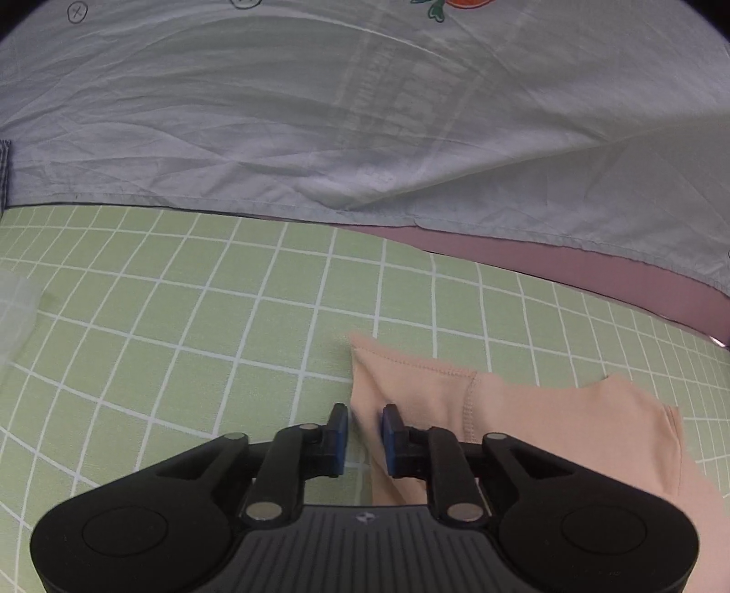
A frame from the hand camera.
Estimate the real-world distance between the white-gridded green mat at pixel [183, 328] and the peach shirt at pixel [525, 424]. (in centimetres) ~21.4 cm
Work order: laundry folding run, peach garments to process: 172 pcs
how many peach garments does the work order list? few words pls 172 pcs
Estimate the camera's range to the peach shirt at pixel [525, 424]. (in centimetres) ~18.0 cm
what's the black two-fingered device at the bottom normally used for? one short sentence It's used for grasping and picking up objects.
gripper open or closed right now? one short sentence It's slightly open, with a narrow gap between the fingertips.
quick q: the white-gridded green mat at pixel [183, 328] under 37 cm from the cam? yes
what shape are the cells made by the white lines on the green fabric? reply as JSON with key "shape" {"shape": "square"}
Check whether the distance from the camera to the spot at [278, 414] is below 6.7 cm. no
